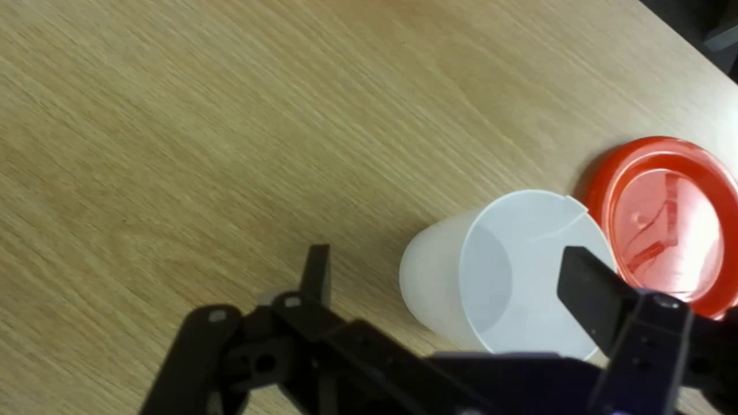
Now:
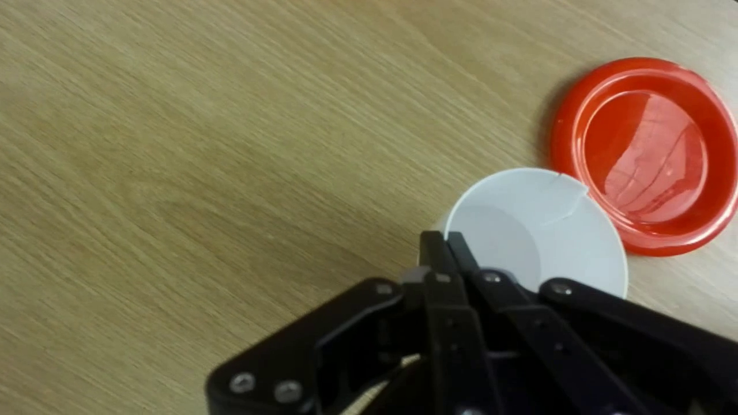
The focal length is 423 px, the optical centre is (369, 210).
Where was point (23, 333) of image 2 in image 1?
out of view
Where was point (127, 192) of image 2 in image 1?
[117, 246]
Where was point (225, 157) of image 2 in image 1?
[241, 210]
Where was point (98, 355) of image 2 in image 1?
out of view
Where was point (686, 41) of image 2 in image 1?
[702, 123]
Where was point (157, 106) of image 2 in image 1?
[162, 144]
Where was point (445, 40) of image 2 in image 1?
[483, 98]
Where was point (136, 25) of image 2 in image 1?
[144, 46]
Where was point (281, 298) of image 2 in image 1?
hidden
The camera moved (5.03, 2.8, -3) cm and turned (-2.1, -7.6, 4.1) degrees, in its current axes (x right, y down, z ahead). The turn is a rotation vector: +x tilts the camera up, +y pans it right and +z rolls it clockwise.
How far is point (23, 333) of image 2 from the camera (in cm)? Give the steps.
In image 1: out of view, so can't triangulate
Estimated depth ≈ 23.6 cm
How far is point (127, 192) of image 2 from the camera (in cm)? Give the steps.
In image 1: (117, 246)
Lens distortion: small
Without the rotation = (117, 246) rotated by (2.1, 7.6, -4.1) degrees = (191, 243)
Disparity in x = 191 - 127 = 64 px
Pixels from centre = 191 - 369 = -178 px
Depth = (focal length · move right - pixels from centre · move ahead) / disparity = (423 · 5.03 - (-178) · (-3)) / 64 = (2127.69 - 534) / 64 = 1593.69 / 64 = 24.9 cm
